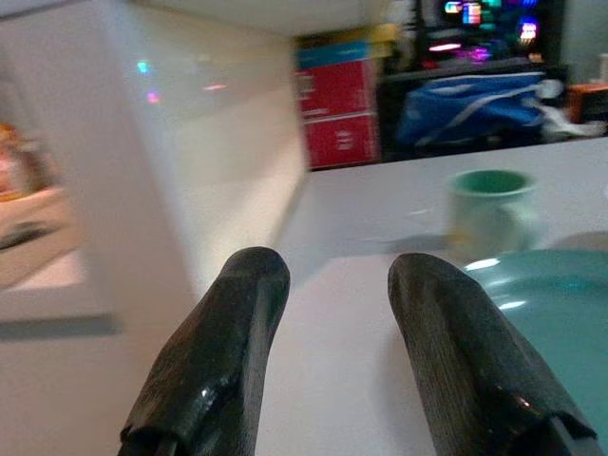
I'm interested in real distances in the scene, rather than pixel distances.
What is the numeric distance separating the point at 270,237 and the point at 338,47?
1.593 feet

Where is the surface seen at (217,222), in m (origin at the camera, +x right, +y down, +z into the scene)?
(-0.084, -0.005, 0.356)

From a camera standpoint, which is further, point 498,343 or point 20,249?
point 20,249

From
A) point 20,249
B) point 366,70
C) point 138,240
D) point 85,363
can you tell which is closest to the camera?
point 138,240

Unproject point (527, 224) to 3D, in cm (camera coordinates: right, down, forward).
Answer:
(19.3, -0.3, 33.7)

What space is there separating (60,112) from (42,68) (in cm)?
2.6

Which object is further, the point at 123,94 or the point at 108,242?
the point at 108,242

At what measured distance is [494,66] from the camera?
94.9 centimetres

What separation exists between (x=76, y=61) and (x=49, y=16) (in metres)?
0.03

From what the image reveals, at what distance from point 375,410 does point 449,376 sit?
213 mm

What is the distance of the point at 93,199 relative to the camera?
265 mm

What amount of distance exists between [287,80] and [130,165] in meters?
0.57

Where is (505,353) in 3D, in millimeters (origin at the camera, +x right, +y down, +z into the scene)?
(31, 20, 60)

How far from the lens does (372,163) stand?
836 mm

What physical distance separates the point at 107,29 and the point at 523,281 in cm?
34.8

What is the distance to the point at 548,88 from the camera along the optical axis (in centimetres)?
94.3

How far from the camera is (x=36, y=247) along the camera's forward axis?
436 millimetres

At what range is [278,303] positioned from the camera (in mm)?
89

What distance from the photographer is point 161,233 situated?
0.884 ft

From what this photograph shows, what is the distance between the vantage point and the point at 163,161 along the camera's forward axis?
10.79 inches

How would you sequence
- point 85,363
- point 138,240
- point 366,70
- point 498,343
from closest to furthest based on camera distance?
1. point 498,343
2. point 138,240
3. point 85,363
4. point 366,70

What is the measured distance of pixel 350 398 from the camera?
26.7 cm

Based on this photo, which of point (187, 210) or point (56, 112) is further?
point (187, 210)
